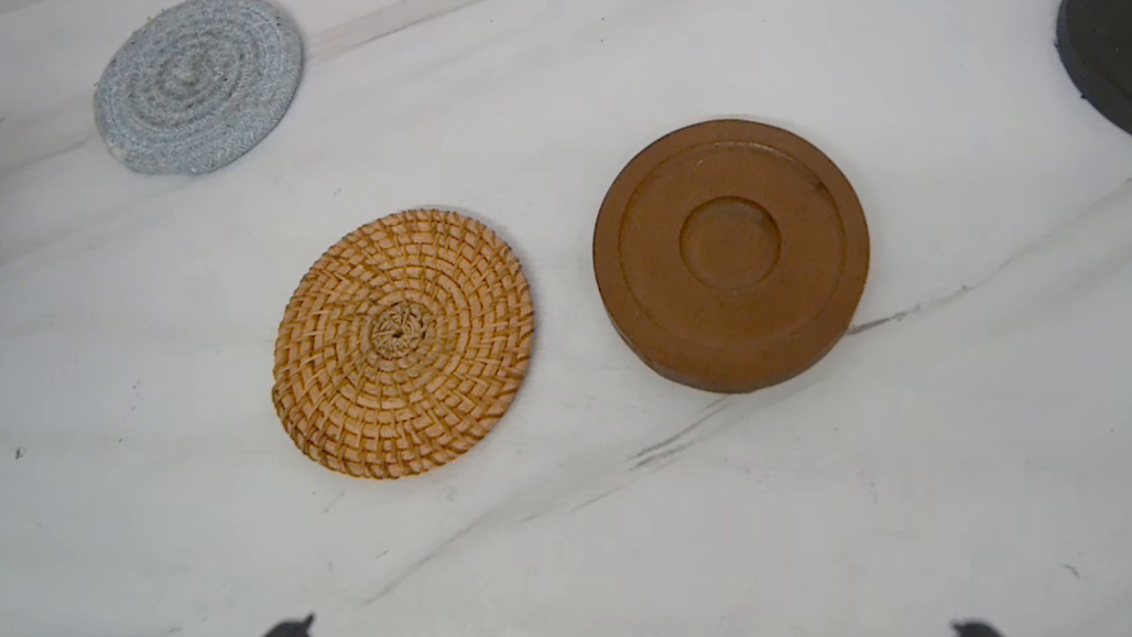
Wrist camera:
Edge to edge, the brown wooden disc at [730, 227] spans 11 cm.
The estimated width of the woven tan disc at [406, 333] is 11 cm.
Of the two, the woven coaster at [194, 95] and the brown wooden disc at [730, 227], the farther is the woven coaster.
The woven tan disc at [406, 333] sits 30 cm from the camera.
